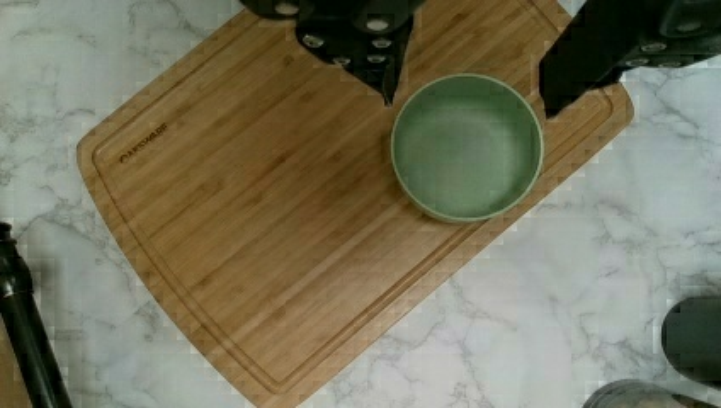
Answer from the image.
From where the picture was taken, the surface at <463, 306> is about 44.1 centimeters away.
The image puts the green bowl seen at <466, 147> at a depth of 44.0 centimeters.
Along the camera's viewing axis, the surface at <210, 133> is 46.2 centimeters out.
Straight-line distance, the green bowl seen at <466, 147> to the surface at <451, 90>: 5.0 centimeters.
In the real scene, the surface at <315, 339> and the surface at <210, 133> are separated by 20.0 centimeters, point to point.
